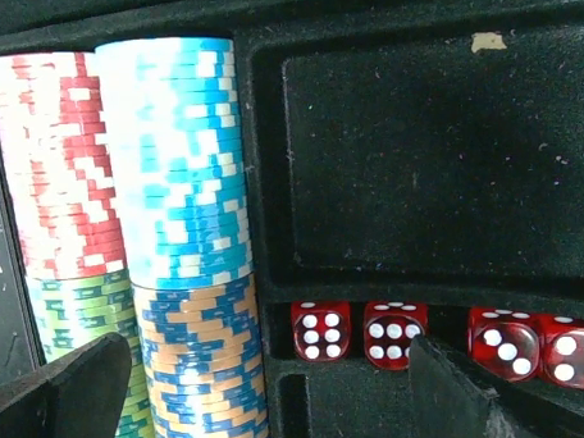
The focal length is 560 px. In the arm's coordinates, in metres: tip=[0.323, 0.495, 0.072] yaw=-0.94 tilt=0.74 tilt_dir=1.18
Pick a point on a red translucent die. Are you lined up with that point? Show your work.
Red translucent die: pixel (396, 320)
Going straight down, the gripper lands at: (297, 322)
Offset right in the picture ≈ 0.029 m
Offset up in the picture ≈ 0.004 m
Picture right, in the arm's axes = (cos(yaw), sin(yaw)) = (cos(-0.94), sin(-0.94)) = (0.590, -0.808)
Picture up, in the arm's axes = (-sin(yaw), cos(yaw)) = (0.808, 0.590)
Move = offset right × picture right + offset up × picture up = 0.029 × (0.590, -0.808) + 0.004 × (0.808, 0.590) = (0.020, -0.021) m
New position = tip + move = (0.323, 0.495) + (0.020, -0.021) = (0.343, 0.474) m
Distance to move = √(0.020² + (-0.021)²) = 0.029 m
Lined up (within 0.02 m)? 0.029 ≥ 0.02, so no
